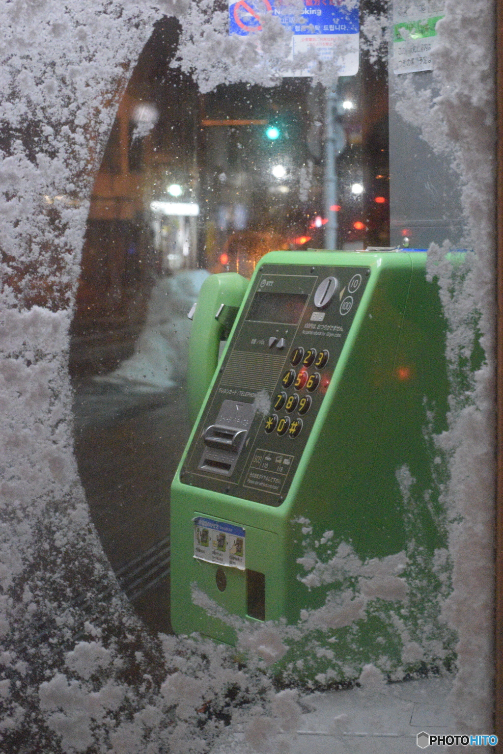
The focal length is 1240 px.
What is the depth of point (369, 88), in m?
1.56
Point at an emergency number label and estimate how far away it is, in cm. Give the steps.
Pixel: (218, 543)
Endpoints: (194, 526), (243, 558)
Size in pixels = sqrt((243 - 194)**2 + (558 - 526)**2) = 59 px
Actual size ~ 7.0 cm
Depth = focal length * actual size / size in pixels = 1240 * 7.0 / 59 = 147.1 cm
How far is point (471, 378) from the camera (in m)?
1.30
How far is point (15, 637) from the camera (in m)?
1.62
